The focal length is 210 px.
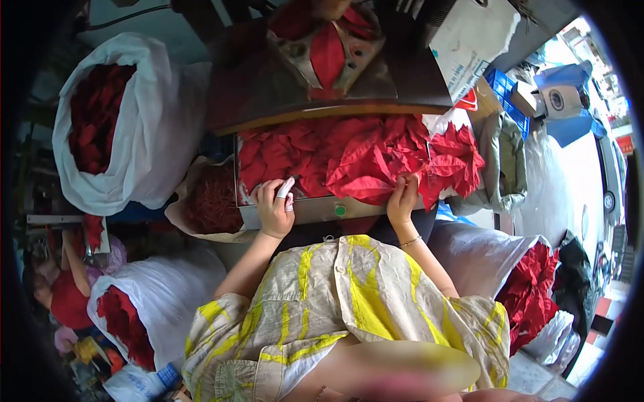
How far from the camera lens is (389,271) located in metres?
0.273

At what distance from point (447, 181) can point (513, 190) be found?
1.354 ft

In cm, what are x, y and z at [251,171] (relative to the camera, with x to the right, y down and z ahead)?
(-18.0, -7.2, 46.8)

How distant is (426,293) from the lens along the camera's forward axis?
0.232m

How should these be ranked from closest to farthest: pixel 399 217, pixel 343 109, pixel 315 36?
1. pixel 315 36
2. pixel 343 109
3. pixel 399 217

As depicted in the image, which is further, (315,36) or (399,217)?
(399,217)

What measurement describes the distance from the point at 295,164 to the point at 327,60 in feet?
0.866

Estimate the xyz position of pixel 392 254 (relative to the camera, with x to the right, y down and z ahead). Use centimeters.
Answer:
(10.4, 8.5, 30.6)

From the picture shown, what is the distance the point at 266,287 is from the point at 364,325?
0.151m

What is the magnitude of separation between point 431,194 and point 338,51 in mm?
330

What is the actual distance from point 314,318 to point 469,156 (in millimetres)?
532

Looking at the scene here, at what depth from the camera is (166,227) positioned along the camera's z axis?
982mm

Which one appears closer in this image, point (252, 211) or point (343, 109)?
point (343, 109)

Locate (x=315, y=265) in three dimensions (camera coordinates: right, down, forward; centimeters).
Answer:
(-1.5, 9.5, 29.2)

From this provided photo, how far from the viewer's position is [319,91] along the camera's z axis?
264 mm

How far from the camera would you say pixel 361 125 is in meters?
0.449

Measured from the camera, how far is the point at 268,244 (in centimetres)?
44.5

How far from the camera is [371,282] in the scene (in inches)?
10.04

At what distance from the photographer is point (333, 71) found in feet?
0.813

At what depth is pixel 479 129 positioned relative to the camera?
53.0 cm

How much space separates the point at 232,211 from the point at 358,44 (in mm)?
591

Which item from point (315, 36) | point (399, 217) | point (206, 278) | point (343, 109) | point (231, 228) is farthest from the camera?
point (206, 278)

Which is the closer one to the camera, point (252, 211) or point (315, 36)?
point (315, 36)
